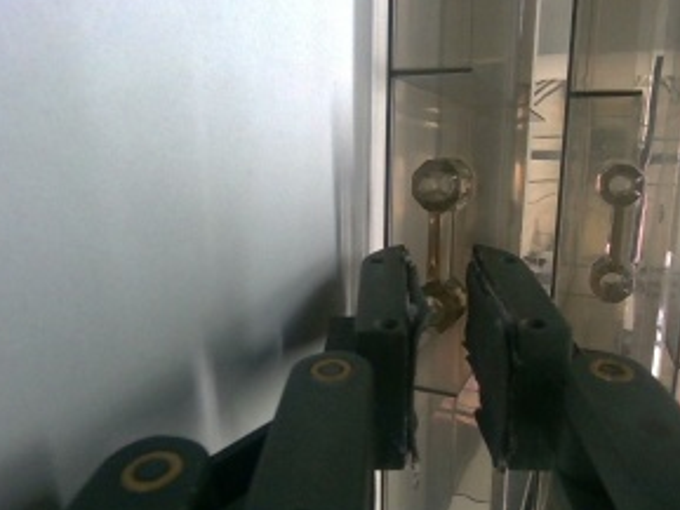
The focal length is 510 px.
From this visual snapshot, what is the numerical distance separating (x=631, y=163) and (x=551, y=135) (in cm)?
1.9

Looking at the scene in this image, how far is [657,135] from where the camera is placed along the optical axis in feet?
0.345

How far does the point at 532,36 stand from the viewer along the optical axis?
0.105 metres

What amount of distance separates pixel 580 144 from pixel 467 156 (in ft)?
0.084

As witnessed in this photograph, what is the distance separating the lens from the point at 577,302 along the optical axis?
0.387ft

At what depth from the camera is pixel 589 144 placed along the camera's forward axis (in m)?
0.111

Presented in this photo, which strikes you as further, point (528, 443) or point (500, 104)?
point (500, 104)

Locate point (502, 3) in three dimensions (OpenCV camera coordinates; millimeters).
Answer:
(34, -53, 105)

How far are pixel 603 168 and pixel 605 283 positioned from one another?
0.089ft

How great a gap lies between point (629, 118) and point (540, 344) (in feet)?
0.219

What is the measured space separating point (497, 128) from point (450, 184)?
0.054ft

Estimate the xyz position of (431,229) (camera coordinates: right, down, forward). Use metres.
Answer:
(0.022, -0.006, 0.121)

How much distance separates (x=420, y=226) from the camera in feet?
0.402

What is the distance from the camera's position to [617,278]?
0.376ft

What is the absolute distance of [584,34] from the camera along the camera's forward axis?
10.4 centimetres

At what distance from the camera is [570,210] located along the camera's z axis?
116 mm

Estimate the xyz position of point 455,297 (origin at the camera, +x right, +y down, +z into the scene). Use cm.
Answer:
(2.5, 0.9, 11.0)

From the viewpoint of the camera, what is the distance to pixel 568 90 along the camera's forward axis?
0.108m

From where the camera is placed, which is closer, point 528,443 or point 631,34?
point 528,443

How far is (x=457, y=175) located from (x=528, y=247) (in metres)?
0.025

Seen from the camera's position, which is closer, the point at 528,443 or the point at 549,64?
the point at 528,443
